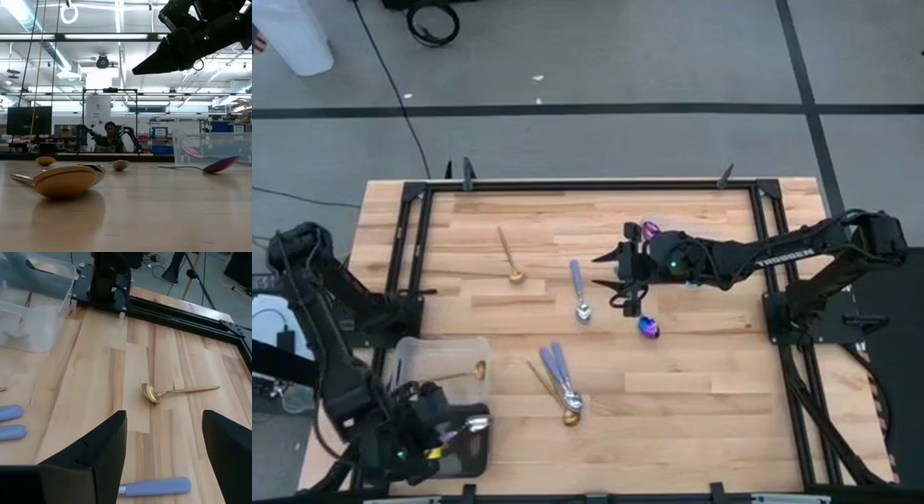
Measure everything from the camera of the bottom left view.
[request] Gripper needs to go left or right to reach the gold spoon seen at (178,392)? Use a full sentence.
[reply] Relative to the end effector, the gold spoon seen at (178,392) falls on the right.
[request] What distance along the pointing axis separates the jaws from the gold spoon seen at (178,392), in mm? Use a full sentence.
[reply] The gripper's remaining advance to be level with the gold spoon seen at (178,392) is 267 millimeters.
